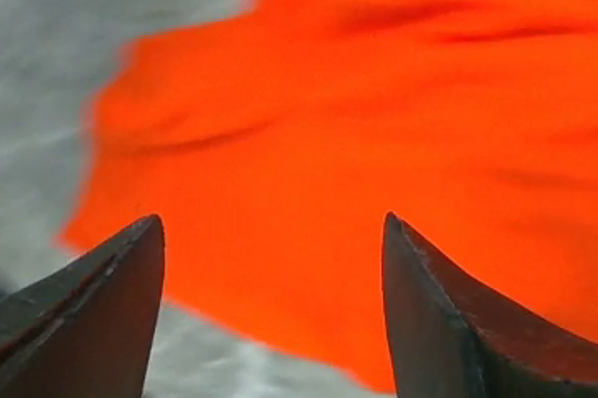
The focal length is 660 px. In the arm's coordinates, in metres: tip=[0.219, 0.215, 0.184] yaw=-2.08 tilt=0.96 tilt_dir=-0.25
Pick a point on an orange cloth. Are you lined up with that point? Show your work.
Orange cloth: pixel (515, 39)
Where the gripper would land, going straight down: (406, 205)
Error right in the picture ≈ 0.049 m
Error up in the picture ≈ 0.075 m
Picture right, in the arm's axes = (cos(yaw), sin(yaw)) = (cos(-2.08), sin(-2.08)) = (-0.487, -0.873)
Picture up, in the arm's axes = (-sin(yaw), cos(yaw)) = (0.873, -0.487)
Move = error right · picture right + error up · picture up = 0.049 · (-0.487, -0.873) + 0.075 · (0.873, -0.487) = (0.042, -0.079) m
Goal = tip + move = (0.219, 0.215) + (0.042, -0.079) = (0.261, 0.136) m
Length of the move = √(0.042² + (-0.079)²) = 0.089 m
Lined up (within 0.02 m)? 0.089 ≥ 0.02, so no
